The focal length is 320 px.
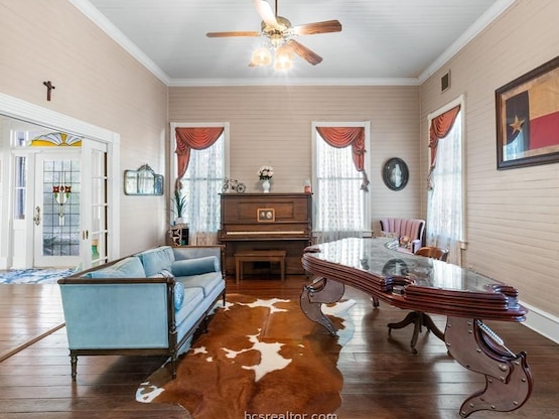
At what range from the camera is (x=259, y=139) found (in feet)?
19.7

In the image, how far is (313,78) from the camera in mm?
5875

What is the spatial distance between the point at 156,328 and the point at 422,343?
2.31m

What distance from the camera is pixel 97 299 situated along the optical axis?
2.40 meters

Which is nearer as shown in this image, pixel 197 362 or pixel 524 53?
pixel 197 362

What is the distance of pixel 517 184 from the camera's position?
3368 millimetres

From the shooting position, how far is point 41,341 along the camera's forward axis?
3.12 m

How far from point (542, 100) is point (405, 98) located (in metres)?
3.14

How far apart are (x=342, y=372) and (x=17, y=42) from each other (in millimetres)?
3930

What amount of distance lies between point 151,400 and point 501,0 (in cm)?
515

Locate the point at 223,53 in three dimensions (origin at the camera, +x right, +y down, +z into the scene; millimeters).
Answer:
(-867, -2412, 4943)

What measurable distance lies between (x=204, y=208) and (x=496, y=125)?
15.4ft

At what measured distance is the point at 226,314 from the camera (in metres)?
3.66

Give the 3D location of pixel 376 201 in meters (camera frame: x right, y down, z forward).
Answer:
(1.85, -0.14, 5.94)

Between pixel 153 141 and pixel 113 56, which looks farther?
pixel 153 141

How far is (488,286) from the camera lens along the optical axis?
6.00ft

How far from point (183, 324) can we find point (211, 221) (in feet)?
11.2

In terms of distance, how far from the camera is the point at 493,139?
3.78 m

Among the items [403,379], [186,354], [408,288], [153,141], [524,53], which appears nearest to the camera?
[408,288]

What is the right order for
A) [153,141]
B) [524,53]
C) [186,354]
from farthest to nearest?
[153,141], [524,53], [186,354]

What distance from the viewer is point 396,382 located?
2268mm

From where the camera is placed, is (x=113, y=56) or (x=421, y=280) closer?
(x=421, y=280)

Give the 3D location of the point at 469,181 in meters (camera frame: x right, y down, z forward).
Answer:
(2.63, -0.38, 4.26)
